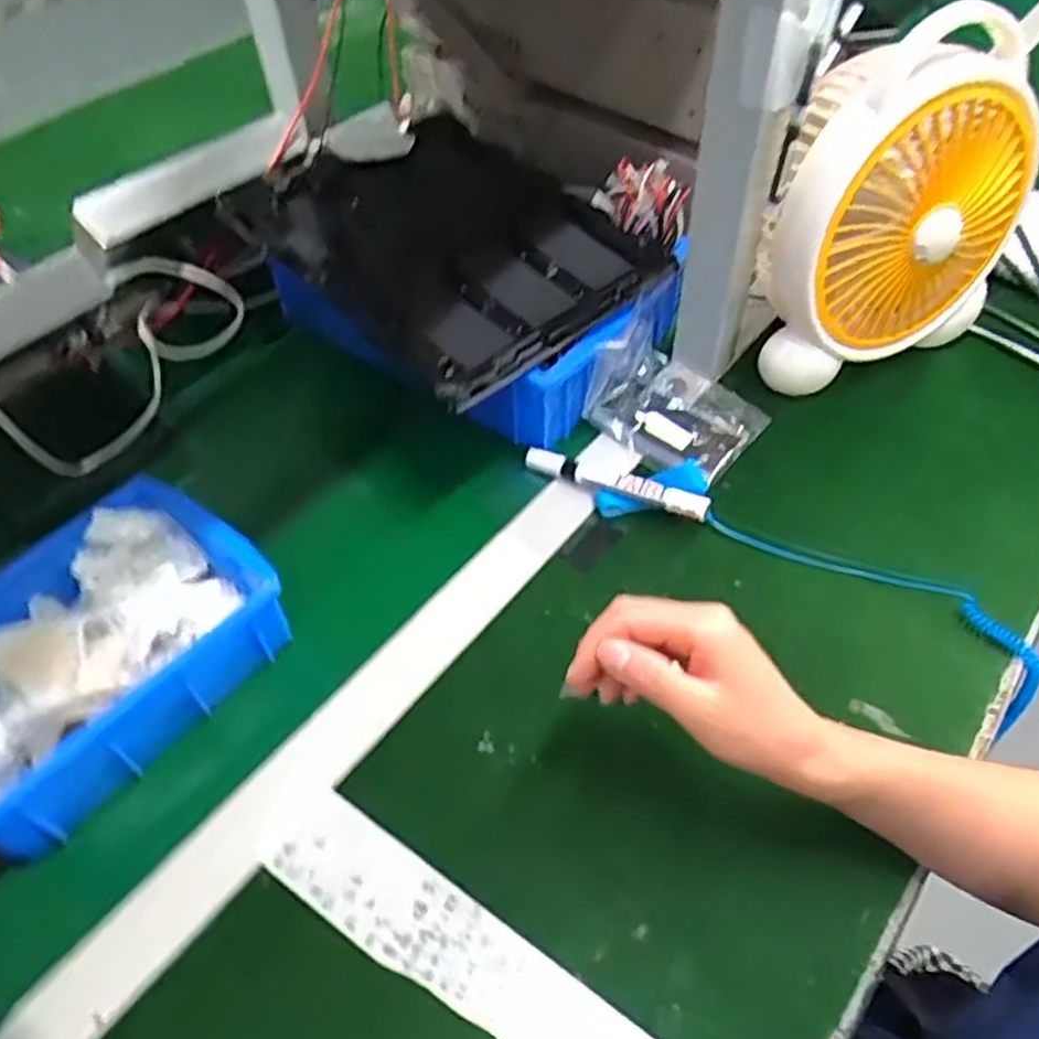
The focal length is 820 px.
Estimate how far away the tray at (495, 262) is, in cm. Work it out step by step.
Opposite edges: (322, 153), (575, 345)
Actual span ~ 24.1 cm
Span in the image = sqrt((575 - 322)**2 + (345 - 153)**2) = 318 px
Distance from the camera = focal length * actual span / span in the image = 820 * 24.1 / 318 = 62.1 cm
